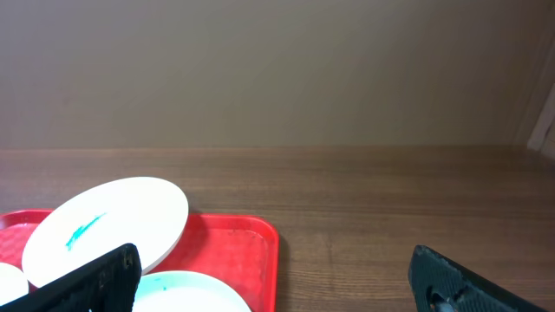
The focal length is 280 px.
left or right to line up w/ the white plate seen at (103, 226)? left
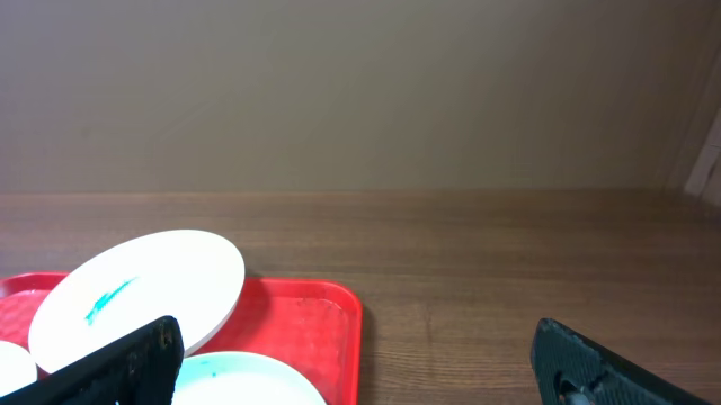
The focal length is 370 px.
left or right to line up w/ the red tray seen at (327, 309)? left
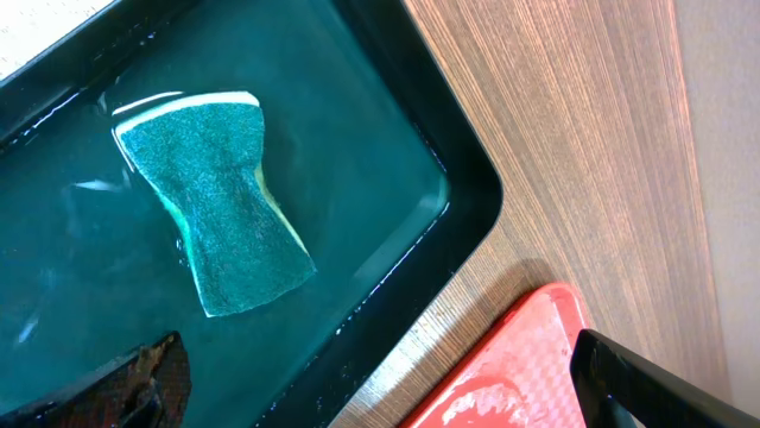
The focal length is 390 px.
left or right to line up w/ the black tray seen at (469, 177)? right
